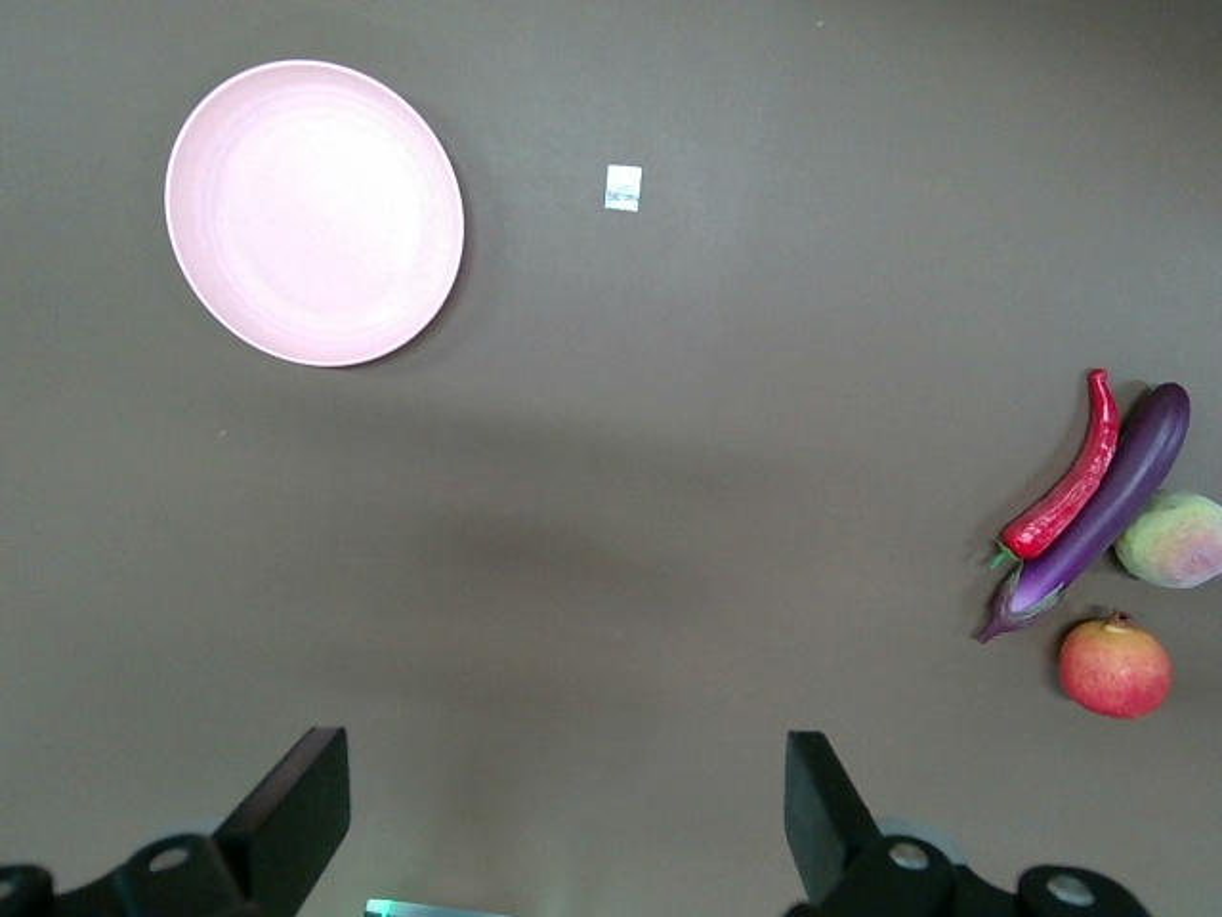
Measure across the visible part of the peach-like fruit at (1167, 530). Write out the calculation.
Actual span ≈ 7.3 cm
Edge pixels: (1167, 493), (1167, 587)
Span in pixels = 587 - 493 = 94 px
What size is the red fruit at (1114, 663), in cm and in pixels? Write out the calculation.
Actual span ≈ 8.2 cm
Edge pixels: (1114, 614), (1114, 717)
Span in pixels = 717 - 614 = 103 px
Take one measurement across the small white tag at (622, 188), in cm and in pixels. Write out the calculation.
Actual span ≈ 3.3 cm
Edge pixels: (621, 212), (625, 164)
Span in pixels = √((625 - 621)² + (212 - 164)²) = 48 px
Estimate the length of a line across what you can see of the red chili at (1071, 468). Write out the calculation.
Actual span ≈ 14.5 cm
Edge pixels: (1022, 559), (1112, 396)
Span in pixels = √((1112 - 1022)² + (559 - 396)²) = 186 px
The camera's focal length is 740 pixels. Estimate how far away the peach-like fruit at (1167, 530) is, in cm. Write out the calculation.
Distance = focal length · actual span / span in pixels = 740 · 7.3 / 94 = 57.5 cm
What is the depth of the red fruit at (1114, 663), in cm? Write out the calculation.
Distance = focal length · actual span / span in pixels = 740 · 8.2 / 103 = 58.9 cm
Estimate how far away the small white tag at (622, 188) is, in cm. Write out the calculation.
Distance = focal length · actual span / span in pixels = 740 · 3.3 / 48 = 50.9 cm
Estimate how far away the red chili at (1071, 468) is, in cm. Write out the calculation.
Distance = focal length · actual span / span in pixels = 740 · 14.5 / 186 = 57.7 cm
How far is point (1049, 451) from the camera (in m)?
0.593
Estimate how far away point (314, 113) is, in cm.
50.4
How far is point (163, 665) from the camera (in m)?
0.603
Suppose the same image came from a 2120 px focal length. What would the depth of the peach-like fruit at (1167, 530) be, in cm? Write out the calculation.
Distance = focal length · actual span / span in pixels = 2120 · 7.3 / 94 = 164.6 cm
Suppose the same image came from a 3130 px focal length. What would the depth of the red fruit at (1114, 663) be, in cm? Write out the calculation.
Distance = focal length · actual span / span in pixels = 3130 · 8.2 / 103 = 249.2 cm
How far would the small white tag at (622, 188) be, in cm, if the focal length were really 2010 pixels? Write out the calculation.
Distance = focal length · actual span / span in pixels = 2010 · 3.3 / 48 = 138.2 cm
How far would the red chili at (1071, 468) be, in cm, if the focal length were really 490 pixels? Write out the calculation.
Distance = focal length · actual span / span in pixels = 490 · 14.5 / 186 = 38.2 cm
